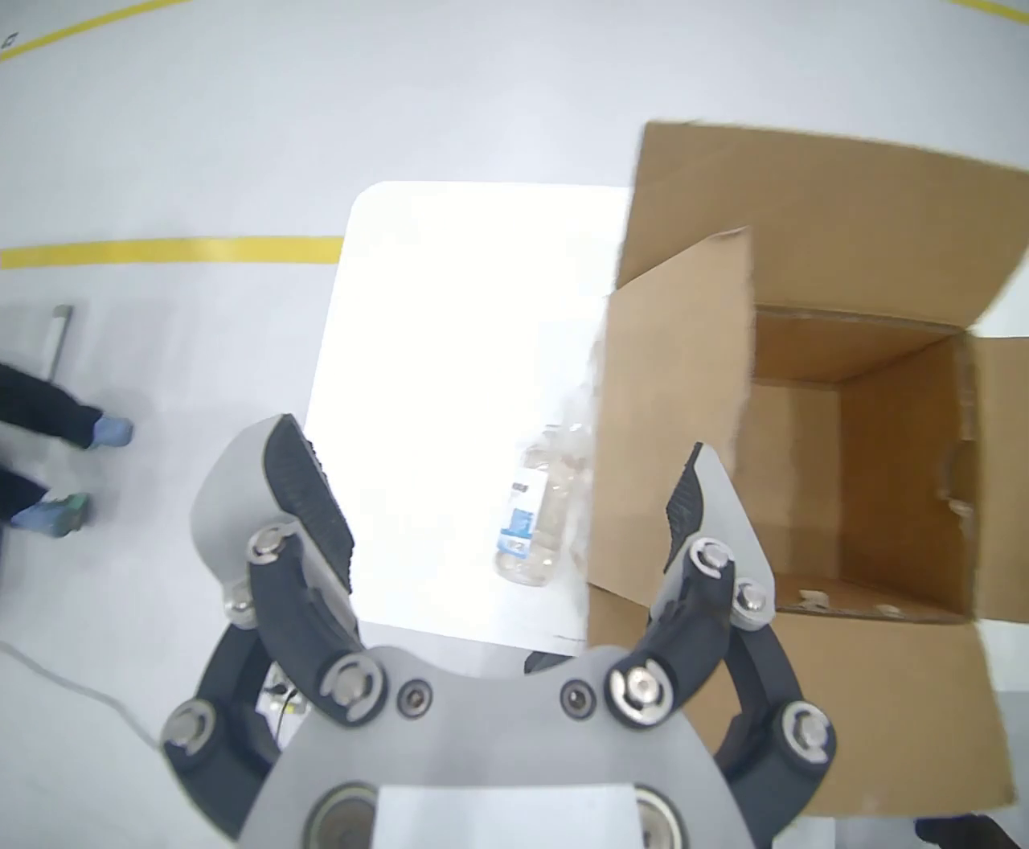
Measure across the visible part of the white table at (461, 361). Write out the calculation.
Actual size ≈ 59.1 cm
Edge pixels: (434, 633), (479, 183)
Size in pixels = √((479 - 434)² + (633 - 183)²) = 452 px
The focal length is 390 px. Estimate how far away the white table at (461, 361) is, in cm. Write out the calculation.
Depth = focal length × actual size / size in pixels = 390 × 59.1 / 452 = 51.0 cm
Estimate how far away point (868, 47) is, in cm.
121.2
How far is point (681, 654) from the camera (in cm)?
6.6
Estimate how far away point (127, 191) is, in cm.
136.1
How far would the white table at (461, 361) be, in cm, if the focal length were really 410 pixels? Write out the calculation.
Depth = focal length × actual size / size in pixels = 410 × 59.1 / 452 = 53.6 cm
